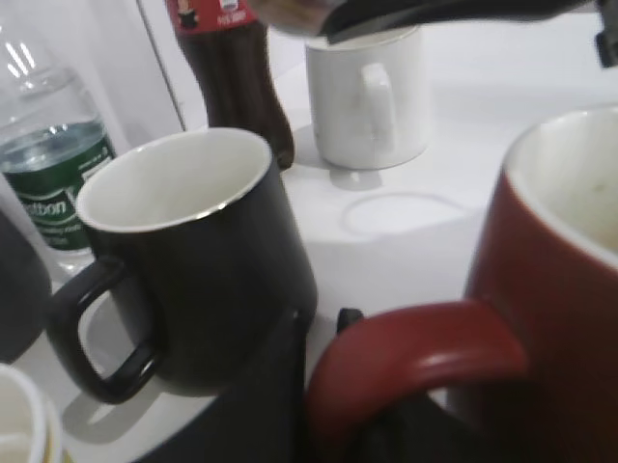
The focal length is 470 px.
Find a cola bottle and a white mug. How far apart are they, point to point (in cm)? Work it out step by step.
Cola bottle: pixel (233, 68), depth ~ 30.9 cm
White mug: pixel (372, 96), depth ~ 29.3 cm
Gap across the image ~ 9.1 cm
Depth gap = 30.9 - 29.3 = 1.6 cm
Distance = sqrt(gap across the image**2 + depth gap**2) = sqrt(9.1**2 + 1.6**2) = 9.2 cm
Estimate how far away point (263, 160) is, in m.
0.199
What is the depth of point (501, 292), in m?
0.078
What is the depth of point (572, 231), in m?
0.066
